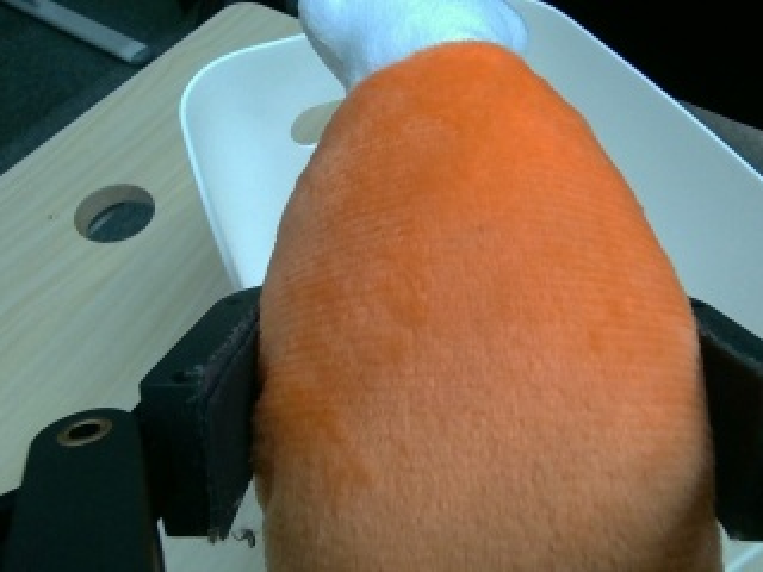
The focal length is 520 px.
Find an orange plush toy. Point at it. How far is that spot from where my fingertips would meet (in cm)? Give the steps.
Where the fingertips would meet: at (454, 320), depth ≈ 11.4 cm
Orange plush toy: at (482, 415), depth ≈ 6.0 cm
Ahead = object depth - fingertip depth = 6.0 - 11.4 = -5.4 cm
Right of the fingertips ≈ -0.1 cm
Down from the fingertips ≈ 0.8 cm
Distance = √(ahead² + right² + down²) = √((-5.4)² + (-0.1)² + 0.8²) = 5.5 cm
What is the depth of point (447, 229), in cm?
6.6
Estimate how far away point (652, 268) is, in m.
0.071
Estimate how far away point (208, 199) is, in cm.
17.0
